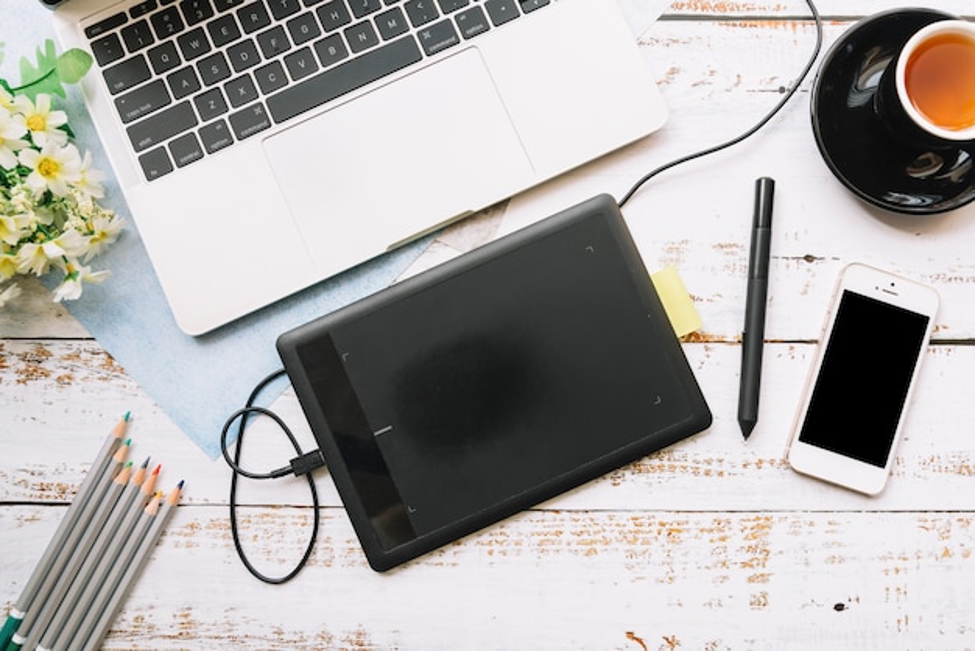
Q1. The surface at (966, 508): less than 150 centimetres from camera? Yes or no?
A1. Yes.

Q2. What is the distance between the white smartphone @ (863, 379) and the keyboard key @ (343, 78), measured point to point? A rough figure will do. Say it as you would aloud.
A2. Thirty-three centimetres.

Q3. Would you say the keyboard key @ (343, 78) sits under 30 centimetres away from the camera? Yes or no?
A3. No.

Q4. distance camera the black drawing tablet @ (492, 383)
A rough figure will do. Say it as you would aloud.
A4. Seventy centimetres.

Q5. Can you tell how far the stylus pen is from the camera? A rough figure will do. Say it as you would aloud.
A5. Seventy-two centimetres.

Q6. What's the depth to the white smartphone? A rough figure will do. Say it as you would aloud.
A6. Seventy-one centimetres.

